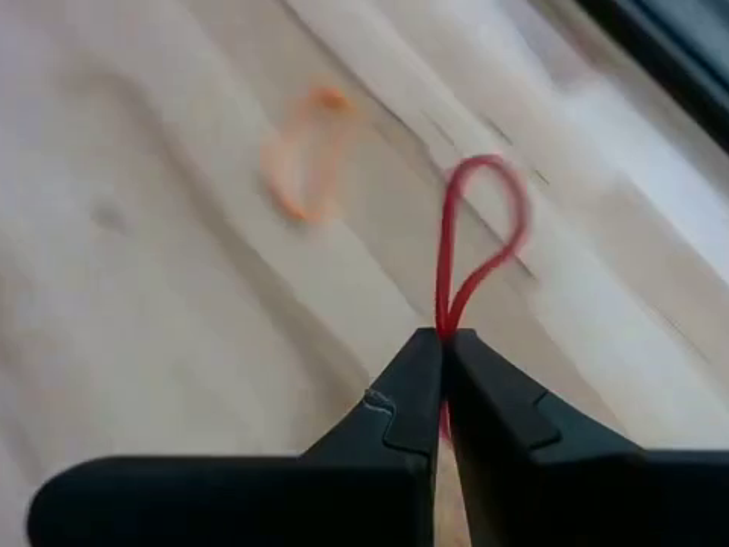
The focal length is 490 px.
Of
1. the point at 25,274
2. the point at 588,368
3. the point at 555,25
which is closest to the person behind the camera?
the point at 588,368

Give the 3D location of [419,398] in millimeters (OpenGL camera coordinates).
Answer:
(8, -18, -72)

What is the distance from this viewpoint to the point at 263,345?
0.756 feet

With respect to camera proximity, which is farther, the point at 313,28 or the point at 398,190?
the point at 313,28

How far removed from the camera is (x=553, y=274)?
0.23m

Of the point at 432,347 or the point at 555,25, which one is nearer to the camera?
the point at 432,347

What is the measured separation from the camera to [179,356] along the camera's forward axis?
0.23 m

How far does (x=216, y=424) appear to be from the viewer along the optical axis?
0.729 feet

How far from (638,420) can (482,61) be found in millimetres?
199

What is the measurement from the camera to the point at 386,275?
9.30 inches

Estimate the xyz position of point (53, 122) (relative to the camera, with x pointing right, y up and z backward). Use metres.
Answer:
(-0.161, 0.079, -0.268)

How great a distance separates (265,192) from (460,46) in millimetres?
135

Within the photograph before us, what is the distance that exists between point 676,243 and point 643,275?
0.03 m

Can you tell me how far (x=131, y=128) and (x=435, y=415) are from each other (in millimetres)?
253

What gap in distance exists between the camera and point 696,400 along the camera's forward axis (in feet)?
0.70

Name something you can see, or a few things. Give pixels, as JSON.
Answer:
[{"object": "thin red rubber band", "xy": [480, 228]}]

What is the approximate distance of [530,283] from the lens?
231 mm

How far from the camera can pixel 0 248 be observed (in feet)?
0.82
